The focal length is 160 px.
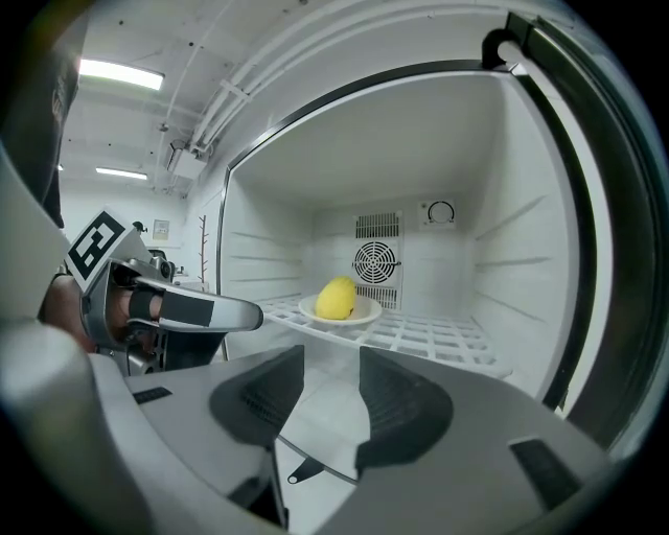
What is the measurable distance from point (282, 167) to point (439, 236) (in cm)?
28.9

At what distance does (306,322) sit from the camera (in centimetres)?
19.5

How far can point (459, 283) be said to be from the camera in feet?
0.750

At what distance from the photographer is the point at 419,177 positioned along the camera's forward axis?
211mm

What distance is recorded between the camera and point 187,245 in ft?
8.354

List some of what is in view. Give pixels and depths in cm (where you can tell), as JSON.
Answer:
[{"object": "white wire shelf", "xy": [439, 334]}, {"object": "corn", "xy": [338, 299], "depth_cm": 19.5}]

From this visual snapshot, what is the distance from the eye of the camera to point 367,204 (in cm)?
31.5

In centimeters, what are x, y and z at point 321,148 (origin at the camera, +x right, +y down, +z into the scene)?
(-1.2, -15.7, 17.8)

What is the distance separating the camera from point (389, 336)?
0.161 meters

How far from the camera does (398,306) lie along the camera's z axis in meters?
0.286

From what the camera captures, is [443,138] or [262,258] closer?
[443,138]

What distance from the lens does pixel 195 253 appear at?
2.206 metres

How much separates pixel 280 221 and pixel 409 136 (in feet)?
0.896

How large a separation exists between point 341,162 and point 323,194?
0.111m

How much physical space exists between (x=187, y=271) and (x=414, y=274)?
382.2 cm

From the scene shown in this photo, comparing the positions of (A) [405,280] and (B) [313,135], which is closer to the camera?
(B) [313,135]

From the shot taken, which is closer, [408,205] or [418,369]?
[418,369]

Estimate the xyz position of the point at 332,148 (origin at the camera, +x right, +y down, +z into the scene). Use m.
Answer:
(0.003, -0.156, 0.177)
